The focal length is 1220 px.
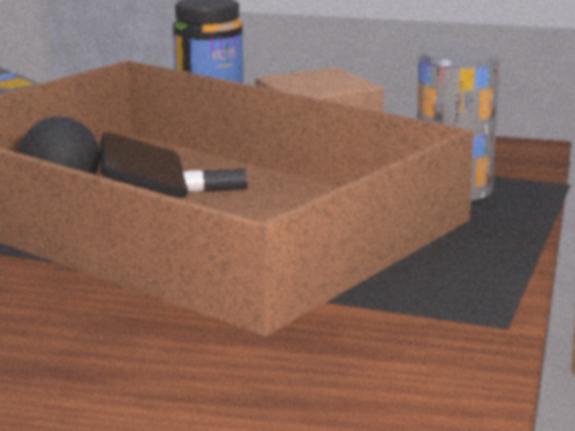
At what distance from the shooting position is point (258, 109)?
3.546 ft

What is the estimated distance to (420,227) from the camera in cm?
92.1

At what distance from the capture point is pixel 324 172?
105.4cm

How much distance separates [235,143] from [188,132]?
2.26 inches

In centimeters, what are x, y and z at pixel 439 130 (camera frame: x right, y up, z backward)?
(12.1, 6.7, -96.8)

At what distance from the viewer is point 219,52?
44.20 inches

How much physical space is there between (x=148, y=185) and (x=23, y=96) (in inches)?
7.80

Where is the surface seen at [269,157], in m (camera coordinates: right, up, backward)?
(-0.016, 0.051, -1.089)

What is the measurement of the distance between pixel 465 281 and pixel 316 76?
353mm

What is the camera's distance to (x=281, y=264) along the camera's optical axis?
0.788 m

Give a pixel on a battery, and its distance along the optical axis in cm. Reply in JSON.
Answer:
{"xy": [216, 180], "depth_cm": 102.8}

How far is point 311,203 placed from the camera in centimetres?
80.6

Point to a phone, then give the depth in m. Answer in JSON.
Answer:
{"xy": [141, 164], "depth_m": 0.985}

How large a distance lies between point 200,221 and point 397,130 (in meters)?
0.254

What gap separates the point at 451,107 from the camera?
98.1 cm

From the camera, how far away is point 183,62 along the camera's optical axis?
44.56 inches
